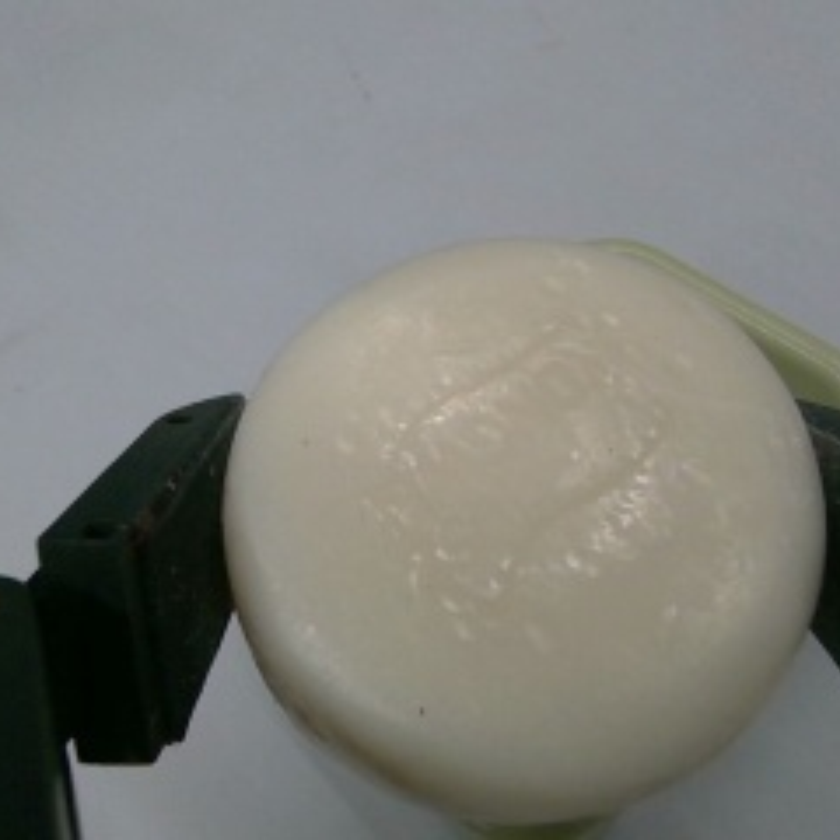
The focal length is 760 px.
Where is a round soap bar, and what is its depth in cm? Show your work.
Pixel: (523, 516)
Opposite edges: (275, 360), (767, 688)
Apparent size = sqrt((767 - 275)^2 + (688 - 360)^2) = 591 px
Physical size: about 6.0 cm
Depth = focal length * physical size / apparent size = 760 * 6.0 / 591 = 7.7 cm
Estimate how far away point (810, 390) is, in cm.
16.5
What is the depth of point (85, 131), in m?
0.29
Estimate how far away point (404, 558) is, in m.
0.07
